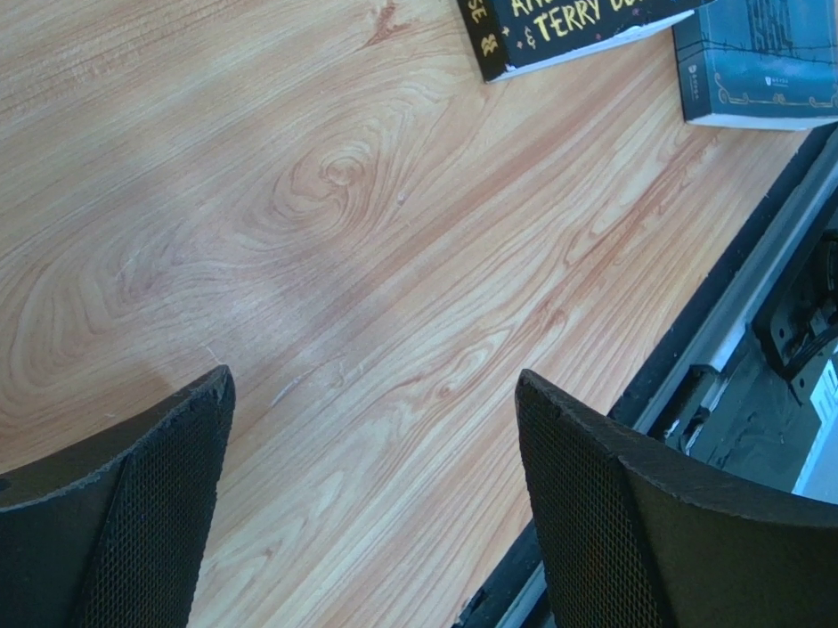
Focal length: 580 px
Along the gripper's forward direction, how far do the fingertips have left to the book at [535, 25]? 16.3 cm ahead.
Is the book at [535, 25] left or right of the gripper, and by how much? From here, 6.5 cm right.
